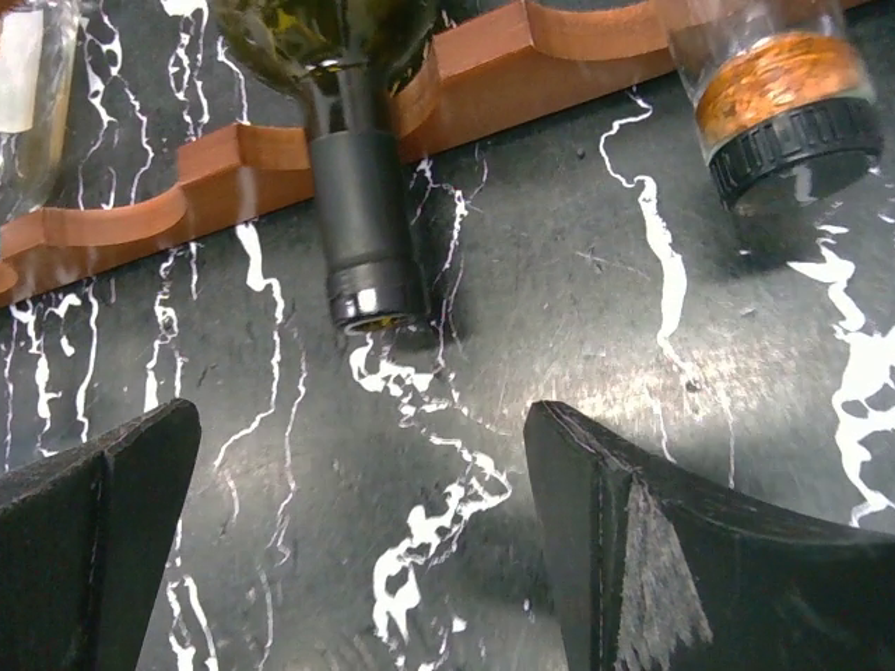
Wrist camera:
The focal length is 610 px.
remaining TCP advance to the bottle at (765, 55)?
About 1.4 inches
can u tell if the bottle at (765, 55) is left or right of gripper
Right
